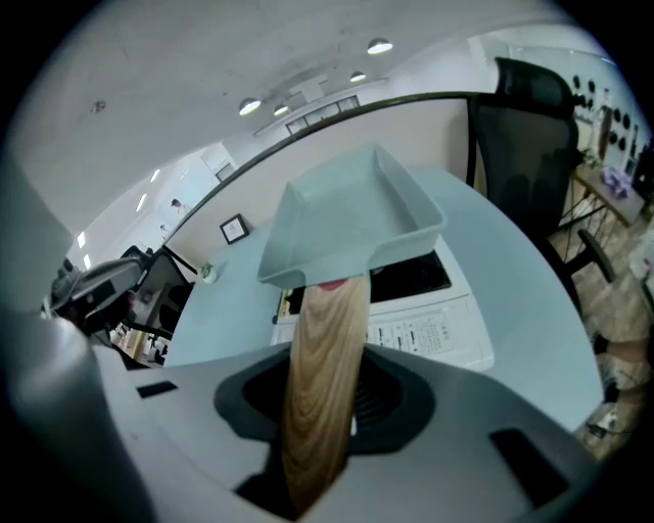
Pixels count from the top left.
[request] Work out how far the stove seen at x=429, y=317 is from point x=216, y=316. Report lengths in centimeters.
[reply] Best guess: 53.1 cm.
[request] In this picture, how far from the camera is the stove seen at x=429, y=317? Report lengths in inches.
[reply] I'd estimate 5.5 in.
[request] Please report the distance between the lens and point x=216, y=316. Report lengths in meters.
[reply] Roughly 0.401 m from the viewpoint.
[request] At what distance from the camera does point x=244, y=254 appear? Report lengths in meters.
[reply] Depth: 0.581 m.
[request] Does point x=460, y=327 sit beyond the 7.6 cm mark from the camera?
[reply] yes
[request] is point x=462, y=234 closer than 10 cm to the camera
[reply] no
